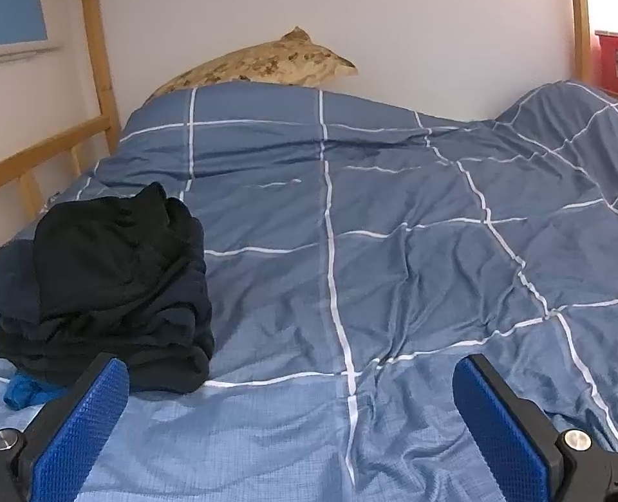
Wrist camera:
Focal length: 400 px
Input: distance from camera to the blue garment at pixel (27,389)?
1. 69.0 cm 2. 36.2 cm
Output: 2
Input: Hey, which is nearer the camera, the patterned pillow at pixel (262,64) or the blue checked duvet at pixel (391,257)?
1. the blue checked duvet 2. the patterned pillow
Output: 1
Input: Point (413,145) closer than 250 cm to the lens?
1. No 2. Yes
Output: 2
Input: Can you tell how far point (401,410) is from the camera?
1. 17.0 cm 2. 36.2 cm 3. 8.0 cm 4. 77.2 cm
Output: 2
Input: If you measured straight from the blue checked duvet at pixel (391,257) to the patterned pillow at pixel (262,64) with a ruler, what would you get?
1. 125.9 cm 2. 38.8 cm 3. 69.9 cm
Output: 3
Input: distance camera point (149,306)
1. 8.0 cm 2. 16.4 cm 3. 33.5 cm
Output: 3
